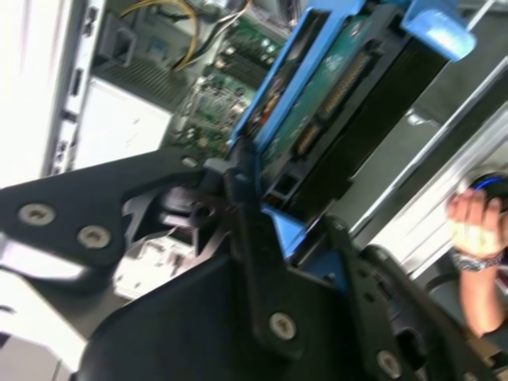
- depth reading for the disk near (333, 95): 11.1 cm
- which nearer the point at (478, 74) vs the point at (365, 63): the point at (365, 63)
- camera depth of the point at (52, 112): 28.7 cm
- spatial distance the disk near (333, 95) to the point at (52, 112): 27.7 cm
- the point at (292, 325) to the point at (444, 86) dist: 35.2 cm
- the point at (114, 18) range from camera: 26.4 cm
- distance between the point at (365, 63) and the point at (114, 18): 24.5 cm
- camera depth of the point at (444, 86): 32.7 cm
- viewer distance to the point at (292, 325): 6.5 cm
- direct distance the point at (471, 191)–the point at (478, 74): 25.8 cm
